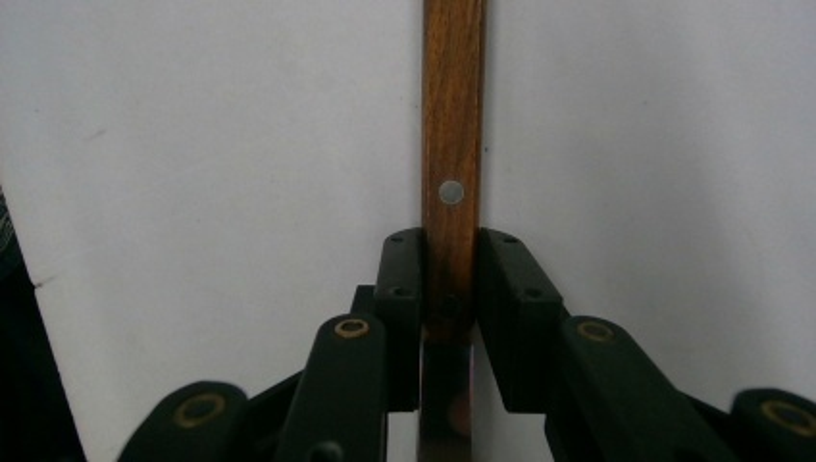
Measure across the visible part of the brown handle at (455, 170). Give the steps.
True size ≈ 1.1 cm
Endpoints: (423, 170), (477, 171)
Size in pixels = sqrt((477 - 423)^2 + (171 - 170)^2) = 54 px
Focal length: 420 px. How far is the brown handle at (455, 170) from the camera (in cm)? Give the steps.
Depth = focal length * true size / size in pixels = 420 * 1.1 / 54 = 8.6 cm
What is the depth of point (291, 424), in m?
0.048
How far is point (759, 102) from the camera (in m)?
0.110
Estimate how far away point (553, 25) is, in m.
0.112
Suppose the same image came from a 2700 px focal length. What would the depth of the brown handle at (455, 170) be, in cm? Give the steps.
Depth = focal length * true size / size in pixels = 2700 * 1.1 / 54 = 55.0 cm
